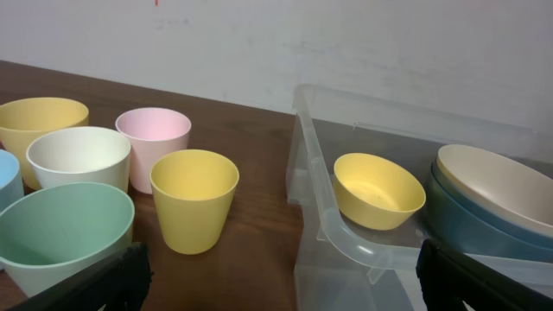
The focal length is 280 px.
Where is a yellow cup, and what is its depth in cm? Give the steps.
Position in the image: (194, 175)
Edge pixels: (171, 247), (203, 150)
Size in pixels = sqrt((203 - 171)^2 + (247 - 150)^2) = 102 px
Physical size: about 9.9 cm
Depth = focal length * physical size / size in pixels = 280 * 9.9 / 102 = 27.2 cm
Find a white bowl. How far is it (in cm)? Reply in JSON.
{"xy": [79, 155], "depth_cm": 27.9}
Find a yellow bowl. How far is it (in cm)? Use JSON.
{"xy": [378, 191], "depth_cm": 40.9}
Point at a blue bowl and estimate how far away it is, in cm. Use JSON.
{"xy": [460, 228], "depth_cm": 32.0}
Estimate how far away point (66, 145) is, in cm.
27.0
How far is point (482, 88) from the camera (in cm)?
59.1
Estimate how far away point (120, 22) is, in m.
0.520
